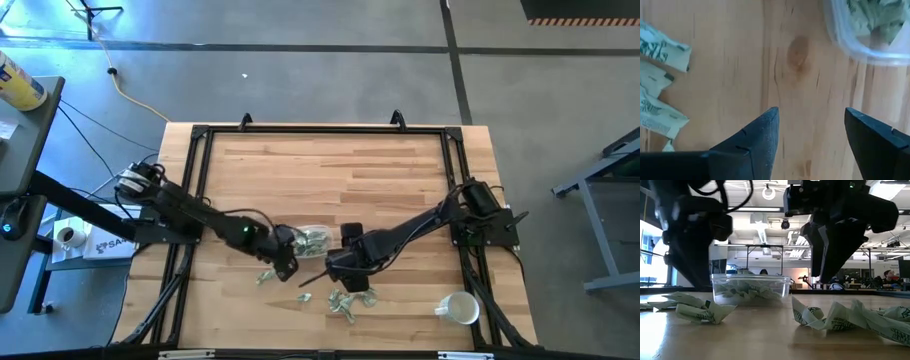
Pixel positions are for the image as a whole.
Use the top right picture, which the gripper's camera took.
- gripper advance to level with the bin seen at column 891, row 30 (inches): 2.6
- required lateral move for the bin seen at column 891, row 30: right
